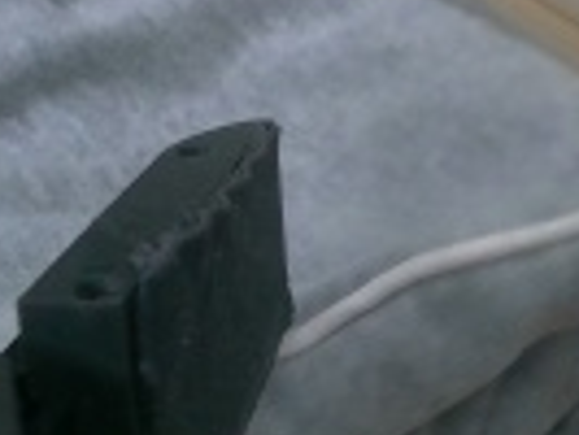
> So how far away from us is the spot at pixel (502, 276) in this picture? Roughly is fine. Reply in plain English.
Measured from the camera, the spot at pixel (502, 276) is 0.10 metres away.
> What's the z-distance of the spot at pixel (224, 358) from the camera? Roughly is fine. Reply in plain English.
The distance between the lens and the spot at pixel (224, 358) is 0.08 metres.
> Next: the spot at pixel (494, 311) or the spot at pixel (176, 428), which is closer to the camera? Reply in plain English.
The spot at pixel (494, 311) and the spot at pixel (176, 428) differ in depth, and the closer of them is the spot at pixel (176, 428).
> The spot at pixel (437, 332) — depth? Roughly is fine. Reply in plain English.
The camera depth at the spot at pixel (437, 332) is 0.11 metres.
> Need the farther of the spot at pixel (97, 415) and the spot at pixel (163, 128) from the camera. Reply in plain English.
Of the spot at pixel (97, 415) and the spot at pixel (163, 128), the one with the larger depth is the spot at pixel (163, 128).
